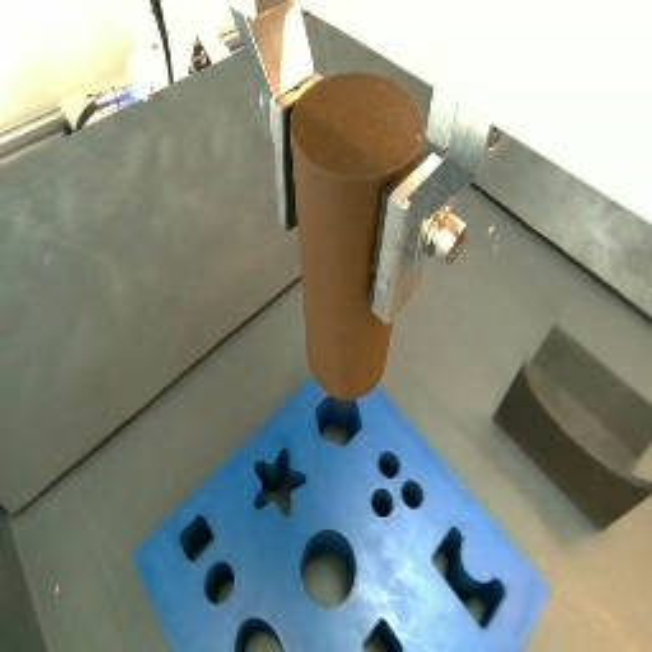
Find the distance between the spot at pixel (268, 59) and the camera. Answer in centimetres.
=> 12.8
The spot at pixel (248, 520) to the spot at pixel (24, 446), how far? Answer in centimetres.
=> 22.2
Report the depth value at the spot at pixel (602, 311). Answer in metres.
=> 0.487
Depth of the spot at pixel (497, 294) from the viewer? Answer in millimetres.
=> 499
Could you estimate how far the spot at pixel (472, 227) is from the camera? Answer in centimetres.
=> 55.9
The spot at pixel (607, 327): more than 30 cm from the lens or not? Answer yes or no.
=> Yes.
